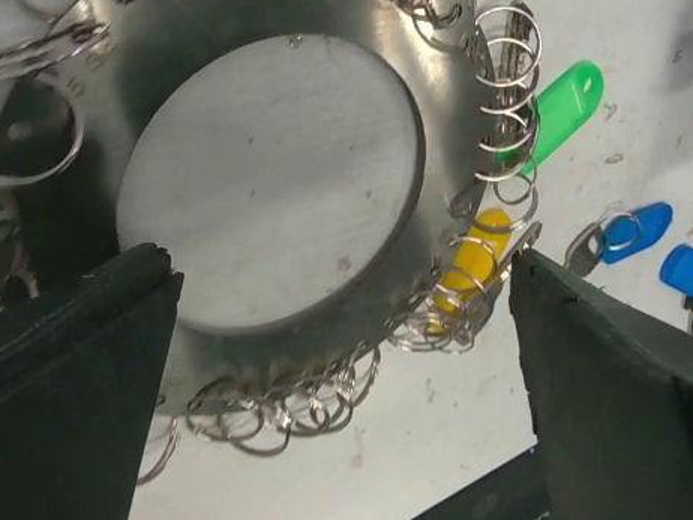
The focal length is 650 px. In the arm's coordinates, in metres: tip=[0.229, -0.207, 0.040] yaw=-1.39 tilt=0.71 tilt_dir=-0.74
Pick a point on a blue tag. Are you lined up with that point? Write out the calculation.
Blue tag: at (632, 236)
Spot straight below the gripper: (278, 204)
Offset right in the image: about 0.160 m
Offset up in the image: about -0.062 m
Image right, in the arm's axes = (cos(yaw), sin(yaw)) = (cos(-1.39), sin(-1.39)) = (0.180, -0.984)
Image up, in the arm's axes = (-sin(yaw), cos(yaw)) = (0.984, 0.180)
Move = offset right * image right + offset up * image up = 0.160 * (0.180, -0.984) + (-0.062) * (0.984, 0.180) = (-0.032, -0.169) m
Goal = tip + move = (0.229, -0.207) + (-0.032, -0.169) = (0.197, -0.376) m
Distance to move = sqrt((-0.032)^2 + (-0.169)^2) = 0.172 m
Lined up (within 0.02 m)? 0.172 >= 0.02, so no
